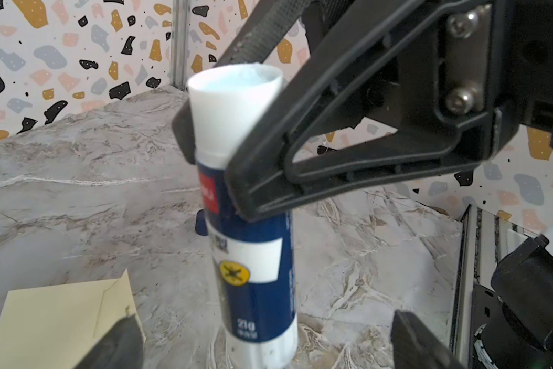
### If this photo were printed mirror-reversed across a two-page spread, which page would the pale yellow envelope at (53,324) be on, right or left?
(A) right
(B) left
(A)

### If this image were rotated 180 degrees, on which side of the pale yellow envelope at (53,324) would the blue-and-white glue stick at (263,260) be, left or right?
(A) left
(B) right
(A)

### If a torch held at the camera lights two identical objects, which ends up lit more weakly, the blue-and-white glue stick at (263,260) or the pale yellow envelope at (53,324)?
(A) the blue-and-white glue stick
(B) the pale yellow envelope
(B)

